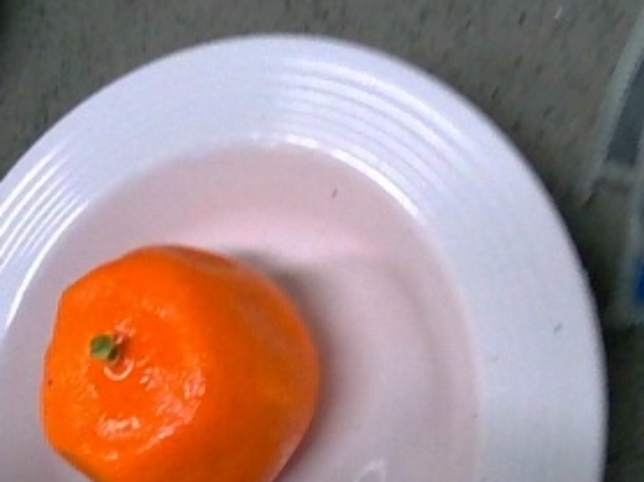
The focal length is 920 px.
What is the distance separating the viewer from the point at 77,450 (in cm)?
22.6

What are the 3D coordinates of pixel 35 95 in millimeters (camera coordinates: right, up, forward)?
(-111, 55, 363)

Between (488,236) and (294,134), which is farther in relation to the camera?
(294,134)

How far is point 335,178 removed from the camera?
257 millimetres

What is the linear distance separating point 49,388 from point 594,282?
0.472ft

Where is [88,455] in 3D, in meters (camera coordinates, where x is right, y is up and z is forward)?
(-0.058, -0.053, 0.224)

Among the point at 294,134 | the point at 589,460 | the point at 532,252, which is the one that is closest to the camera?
the point at 589,460

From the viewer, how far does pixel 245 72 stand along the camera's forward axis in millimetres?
273

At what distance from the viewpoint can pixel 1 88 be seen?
0.373 m

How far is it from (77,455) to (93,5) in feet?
0.656

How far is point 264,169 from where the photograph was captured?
0.887 feet

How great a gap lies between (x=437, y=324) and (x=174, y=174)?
95mm

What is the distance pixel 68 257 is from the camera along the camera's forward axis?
0.943 feet

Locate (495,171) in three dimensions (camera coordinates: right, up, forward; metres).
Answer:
(0.042, 0.016, 0.228)

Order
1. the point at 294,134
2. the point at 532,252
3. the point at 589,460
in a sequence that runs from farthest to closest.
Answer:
the point at 294,134 > the point at 532,252 > the point at 589,460

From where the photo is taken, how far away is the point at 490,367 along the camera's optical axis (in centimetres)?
21.6

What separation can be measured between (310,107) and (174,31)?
102mm

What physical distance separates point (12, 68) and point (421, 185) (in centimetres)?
20.8

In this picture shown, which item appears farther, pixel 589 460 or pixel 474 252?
pixel 474 252

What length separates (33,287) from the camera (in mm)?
288

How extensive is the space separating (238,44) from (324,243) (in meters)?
0.063

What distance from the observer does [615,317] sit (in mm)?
235
